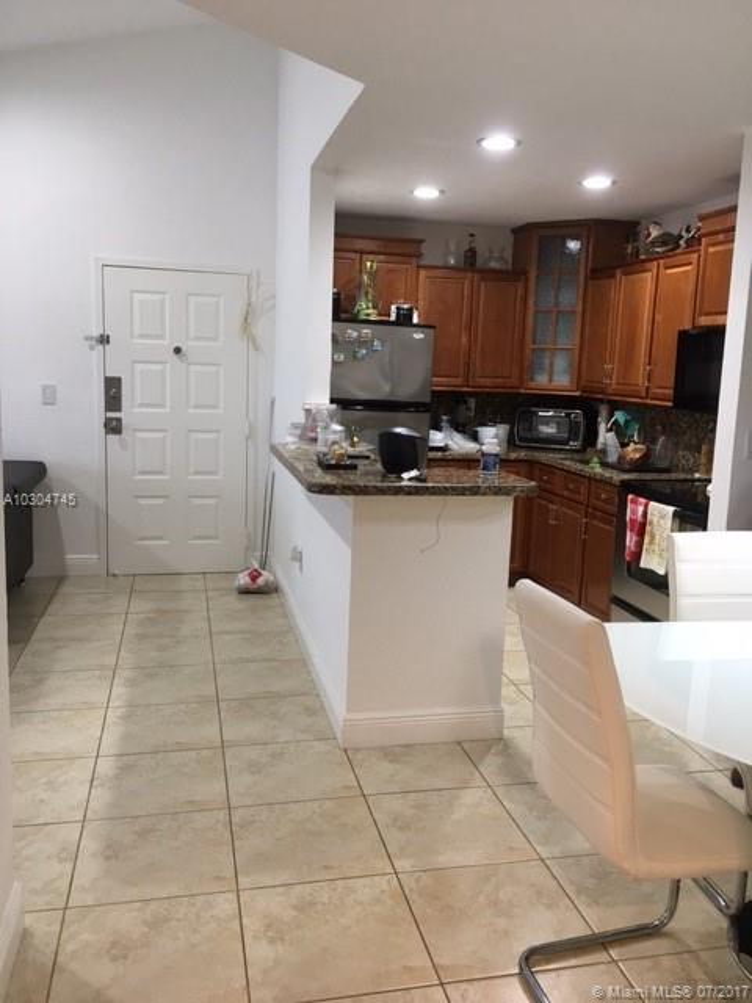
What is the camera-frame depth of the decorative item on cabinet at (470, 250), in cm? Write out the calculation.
Opposite edges: (470, 233), (470, 269)
Physical size parallel to the image plane ≈ 23.2 cm
Apparent size = 269 − 233 = 36 px
Focal length ≈ 840 px
Distance from the camera = focal length × physical size / apparent size = 840 × 23.2 / 36 = 541.3 cm
